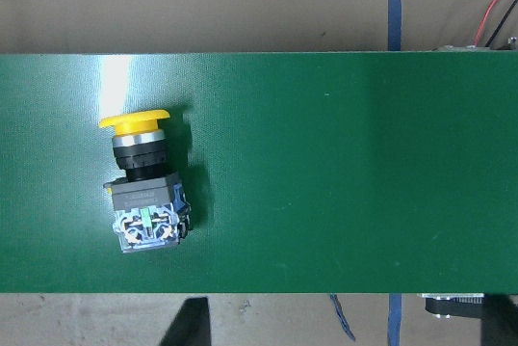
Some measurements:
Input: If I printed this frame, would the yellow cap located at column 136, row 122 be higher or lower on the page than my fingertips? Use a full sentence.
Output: The yellow cap located at column 136, row 122 is higher in the frame.
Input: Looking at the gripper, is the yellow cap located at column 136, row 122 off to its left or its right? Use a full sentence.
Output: Relative to my fingers, the yellow cap located at column 136, row 122 is on my left.
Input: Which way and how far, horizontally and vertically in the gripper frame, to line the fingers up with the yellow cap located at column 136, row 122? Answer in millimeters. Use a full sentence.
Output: It's 113 mm left and 59 mm up in the gripper's frame.
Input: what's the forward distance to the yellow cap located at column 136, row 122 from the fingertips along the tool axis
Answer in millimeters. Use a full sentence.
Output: Counting only the direction the gripper points, the yellow cap located at column 136, row 122 is ahead of the jaw tips by 106 mm.
